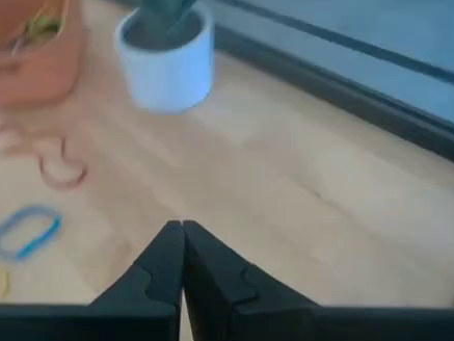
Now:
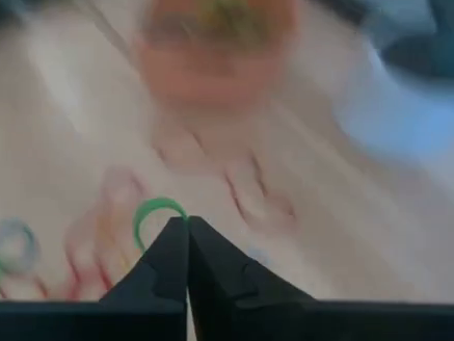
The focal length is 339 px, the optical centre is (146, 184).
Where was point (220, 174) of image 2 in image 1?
[34, 153]
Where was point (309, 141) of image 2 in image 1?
[108, 114]
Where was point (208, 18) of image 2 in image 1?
[34, 35]
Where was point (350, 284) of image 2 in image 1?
[122, 215]
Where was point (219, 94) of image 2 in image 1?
[31, 91]
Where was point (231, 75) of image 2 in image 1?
[25, 73]
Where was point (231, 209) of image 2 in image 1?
[38, 178]
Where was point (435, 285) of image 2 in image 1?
[189, 201]
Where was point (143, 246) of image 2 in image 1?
out of view
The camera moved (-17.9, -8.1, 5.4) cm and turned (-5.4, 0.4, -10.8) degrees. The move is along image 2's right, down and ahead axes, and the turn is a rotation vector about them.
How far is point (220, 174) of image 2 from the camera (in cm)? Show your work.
Match in image 1: (34, 153)
Lens distortion: small
With the camera's turn undone = (34, 153) rotated by (5.4, -0.4, 10.8) degrees = (41, 99)
Disparity in x = 41 − 220 = -179 px
Pixels from centre = 41 − 146 = -105 px
Depth = (focal length × move right − pixels from centre × move ahead) ÷ disparity = (339 × (-17.9) − (-105) × 5.4) ÷ (-179) = (-6068.1 − (-567)) ÷ (-179) = -5501.1 ÷ (-179) = 30.7 cm
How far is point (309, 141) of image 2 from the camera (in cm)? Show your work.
Match in image 1: (108, 114)
Lens distortion: small
With the camera's turn undone = (108, 114) rotated by (5.4, -0.4, 10.8) degrees = (122, 74)
Disparity in x = 122 − 309 = -187 px
Pixels from centre = 122 − 146 = -24 px
Depth = (focal length × move right − pixels from centre × move ahead) ÷ disparity = (339 × (-17.9) − (-24) × 5.4) ÷ (-187) = (-6068.1 − (-129.6)) ÷ (-187) = -5938.5 ÷ (-187) = 31.8 cm
